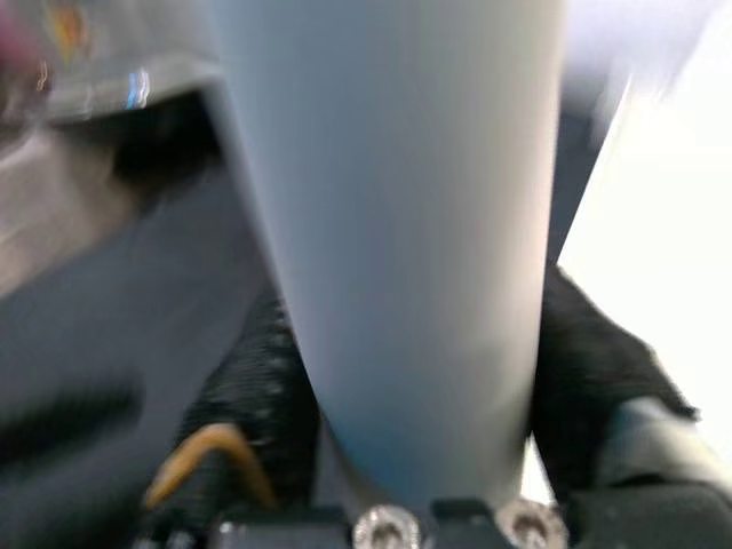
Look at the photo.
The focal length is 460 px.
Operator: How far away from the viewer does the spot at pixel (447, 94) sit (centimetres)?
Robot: 5.0
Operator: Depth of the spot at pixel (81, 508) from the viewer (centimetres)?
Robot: 19.5
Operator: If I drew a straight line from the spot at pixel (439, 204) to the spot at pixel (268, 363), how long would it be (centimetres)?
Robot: 3.2
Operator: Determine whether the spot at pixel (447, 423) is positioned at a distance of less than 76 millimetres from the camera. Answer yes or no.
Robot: Yes.
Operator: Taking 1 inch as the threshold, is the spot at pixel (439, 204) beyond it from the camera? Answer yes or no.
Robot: Yes.
